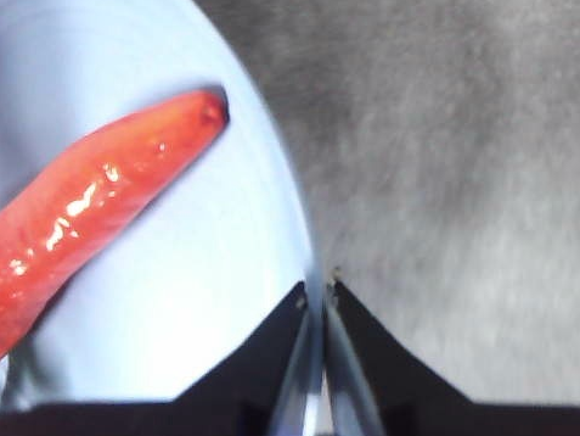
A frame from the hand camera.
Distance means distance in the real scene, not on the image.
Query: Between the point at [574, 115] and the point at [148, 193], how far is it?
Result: ~13.6 cm
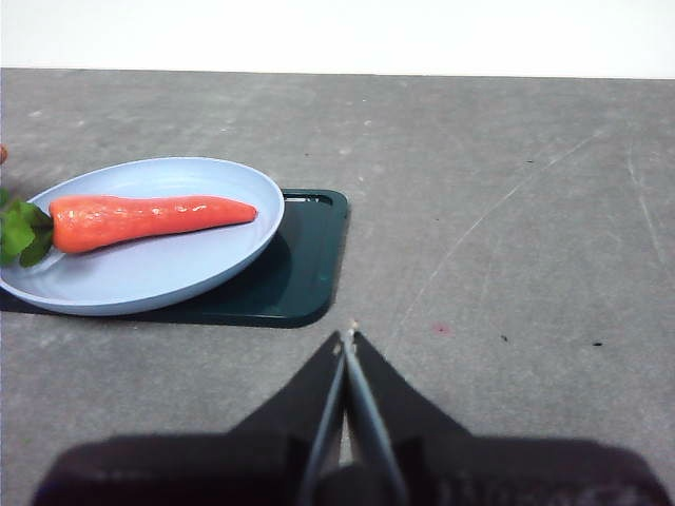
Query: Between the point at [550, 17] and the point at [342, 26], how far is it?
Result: ~28.6 cm
